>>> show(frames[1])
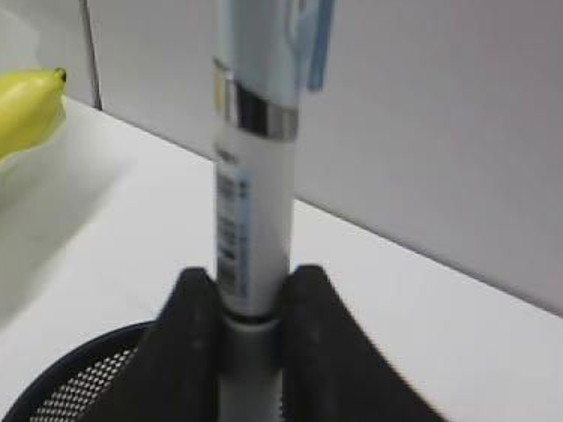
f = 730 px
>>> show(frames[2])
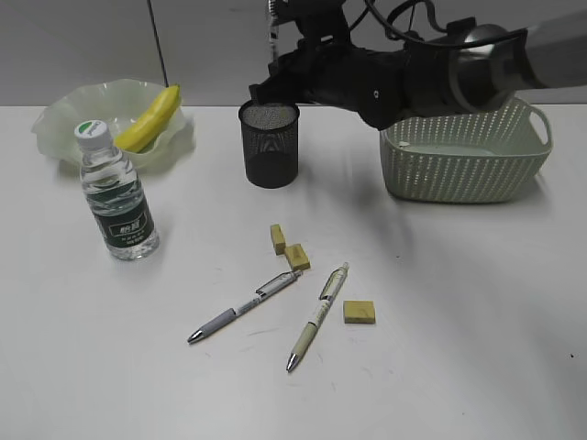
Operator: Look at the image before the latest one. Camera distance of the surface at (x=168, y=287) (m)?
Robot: 0.324
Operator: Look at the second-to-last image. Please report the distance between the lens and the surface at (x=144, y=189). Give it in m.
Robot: 0.365
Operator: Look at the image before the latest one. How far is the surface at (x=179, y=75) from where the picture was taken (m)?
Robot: 0.368
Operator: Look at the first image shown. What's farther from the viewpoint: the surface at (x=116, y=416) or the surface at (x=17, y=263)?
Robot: surface at (x=17, y=263)
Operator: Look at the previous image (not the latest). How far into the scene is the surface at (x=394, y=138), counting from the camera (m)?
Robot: 0.319
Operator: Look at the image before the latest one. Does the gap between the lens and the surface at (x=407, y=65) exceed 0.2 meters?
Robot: yes
